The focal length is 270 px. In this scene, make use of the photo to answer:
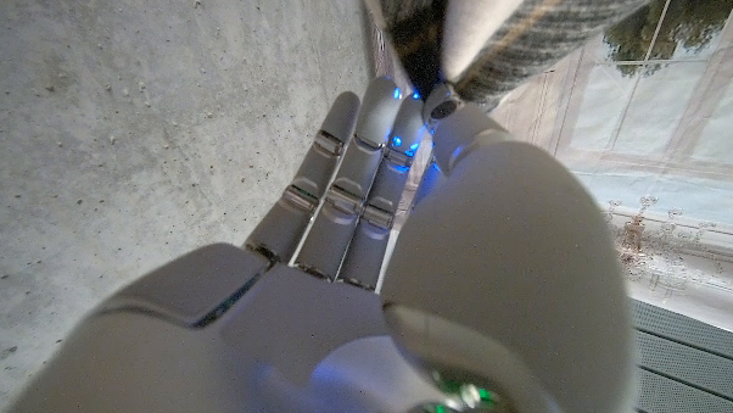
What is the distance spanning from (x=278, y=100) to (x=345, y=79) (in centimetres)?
23.6

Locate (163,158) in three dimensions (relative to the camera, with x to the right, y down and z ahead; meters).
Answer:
(-0.298, -0.064, 0.416)

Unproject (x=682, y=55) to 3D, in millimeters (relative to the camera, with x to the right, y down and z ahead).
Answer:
(540, -238, 452)

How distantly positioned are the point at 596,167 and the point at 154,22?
33.17 inches

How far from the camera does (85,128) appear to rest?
34.5 cm

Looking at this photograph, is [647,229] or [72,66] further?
[647,229]

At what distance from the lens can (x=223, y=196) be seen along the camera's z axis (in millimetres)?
503

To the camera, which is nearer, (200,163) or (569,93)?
(200,163)

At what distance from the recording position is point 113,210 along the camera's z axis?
37.8 cm

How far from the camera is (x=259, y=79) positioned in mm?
528

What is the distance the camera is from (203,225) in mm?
480

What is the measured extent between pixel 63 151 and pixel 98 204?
2.52 inches

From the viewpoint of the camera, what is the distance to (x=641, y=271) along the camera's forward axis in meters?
0.652

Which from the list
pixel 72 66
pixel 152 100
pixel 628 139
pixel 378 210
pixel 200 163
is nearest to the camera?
pixel 378 210

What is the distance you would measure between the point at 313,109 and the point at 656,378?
45.04 inches

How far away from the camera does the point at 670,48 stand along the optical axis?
457 millimetres

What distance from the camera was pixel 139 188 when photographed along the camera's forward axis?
397 millimetres
